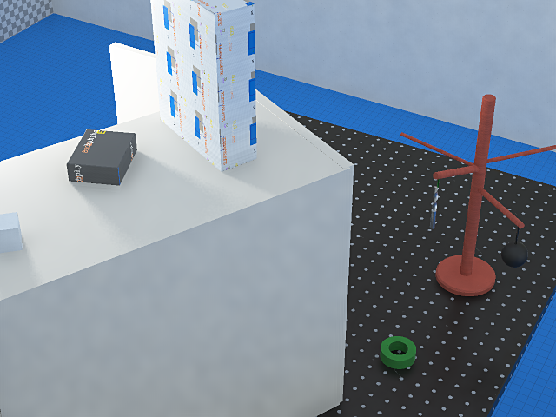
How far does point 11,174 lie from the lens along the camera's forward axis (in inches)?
52.84

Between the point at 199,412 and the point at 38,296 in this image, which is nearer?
the point at 38,296

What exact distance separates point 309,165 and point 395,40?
2.57m

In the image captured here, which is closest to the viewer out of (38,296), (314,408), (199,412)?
(38,296)

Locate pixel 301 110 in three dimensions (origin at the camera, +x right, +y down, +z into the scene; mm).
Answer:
(89, -378, 3976)

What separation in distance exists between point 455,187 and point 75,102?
2.29m

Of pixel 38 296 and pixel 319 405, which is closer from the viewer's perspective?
pixel 38 296

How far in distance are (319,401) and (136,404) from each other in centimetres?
34.0

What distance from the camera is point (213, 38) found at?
4.054 ft

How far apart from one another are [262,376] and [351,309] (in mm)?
364

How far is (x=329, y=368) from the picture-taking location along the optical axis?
1.55 metres

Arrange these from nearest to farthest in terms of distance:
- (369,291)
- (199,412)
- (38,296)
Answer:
(38,296)
(199,412)
(369,291)

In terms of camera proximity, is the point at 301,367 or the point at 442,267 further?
the point at 442,267

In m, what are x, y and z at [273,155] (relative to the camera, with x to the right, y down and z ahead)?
(-0.006, -0.070, 1.376)

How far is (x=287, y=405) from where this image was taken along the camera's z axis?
5.039ft

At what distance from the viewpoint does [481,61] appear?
3.69m

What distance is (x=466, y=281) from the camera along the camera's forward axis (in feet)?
6.01

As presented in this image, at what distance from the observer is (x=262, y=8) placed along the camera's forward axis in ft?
13.36

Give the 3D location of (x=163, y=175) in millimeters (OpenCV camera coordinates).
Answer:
(-149, -44, 1339)

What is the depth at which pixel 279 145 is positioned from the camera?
1.40 metres

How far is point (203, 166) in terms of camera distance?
4.448 feet

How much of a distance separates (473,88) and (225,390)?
2559mm

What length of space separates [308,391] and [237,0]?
61.6 cm
